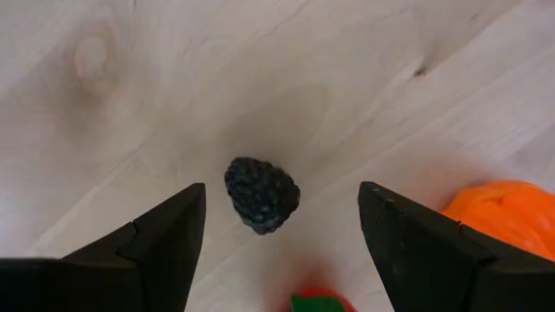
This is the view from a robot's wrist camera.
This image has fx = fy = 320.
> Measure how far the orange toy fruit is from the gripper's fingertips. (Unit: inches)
About 3.1 in straight-line.
